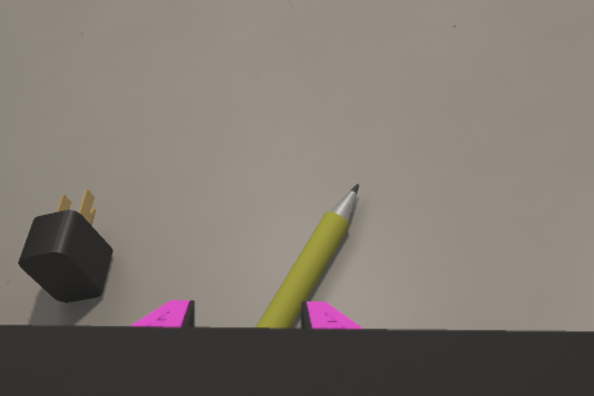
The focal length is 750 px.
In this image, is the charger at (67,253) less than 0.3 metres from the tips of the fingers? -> yes
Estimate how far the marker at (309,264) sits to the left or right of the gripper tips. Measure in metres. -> right 0.021 metres
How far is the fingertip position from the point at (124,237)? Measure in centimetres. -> 19.4 centimetres
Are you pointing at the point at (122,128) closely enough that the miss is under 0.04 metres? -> no
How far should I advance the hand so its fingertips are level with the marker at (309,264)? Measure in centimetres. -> 11.8 centimetres
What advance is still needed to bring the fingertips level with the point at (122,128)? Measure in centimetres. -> 24.7 centimetres
